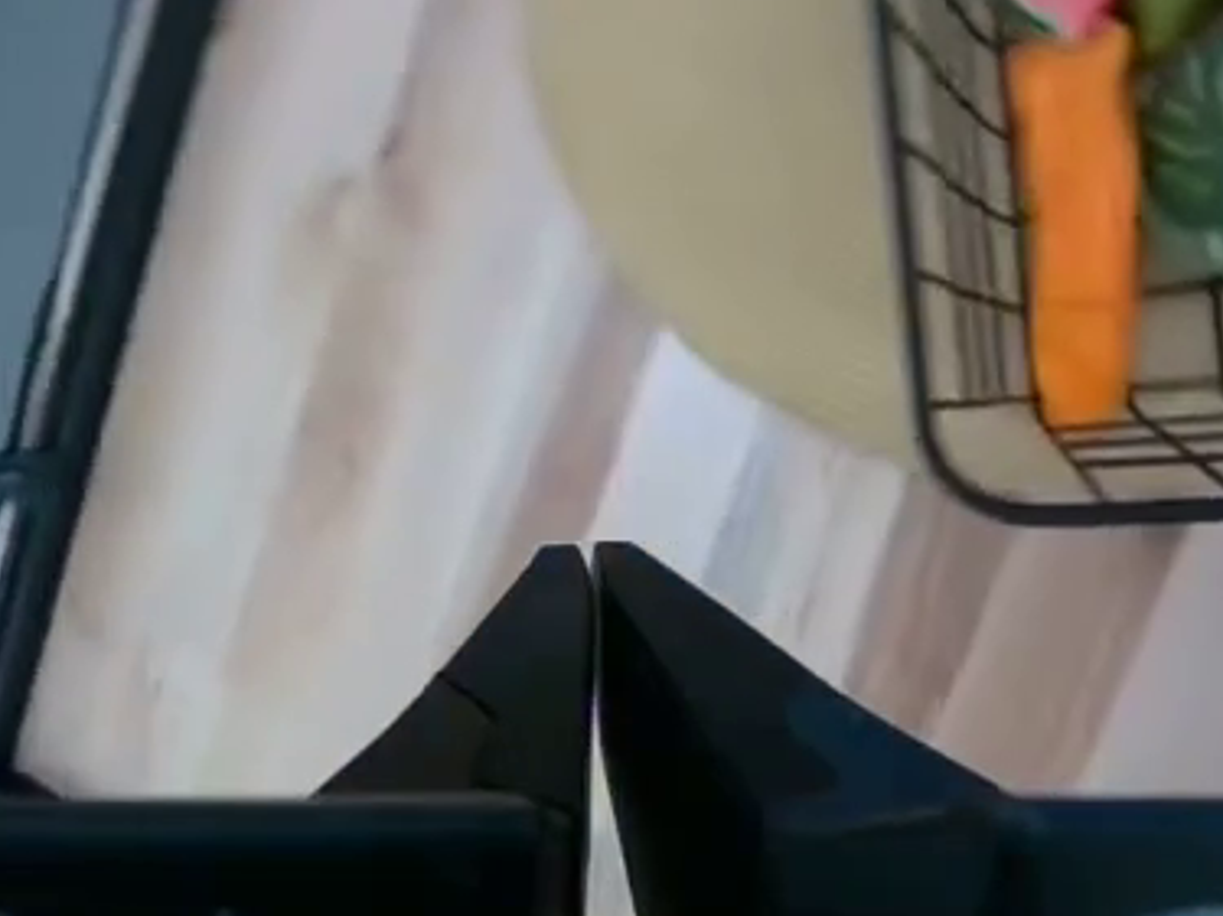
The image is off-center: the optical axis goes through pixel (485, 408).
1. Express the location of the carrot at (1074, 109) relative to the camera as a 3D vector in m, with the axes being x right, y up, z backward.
(0.166, 0.085, -0.296)
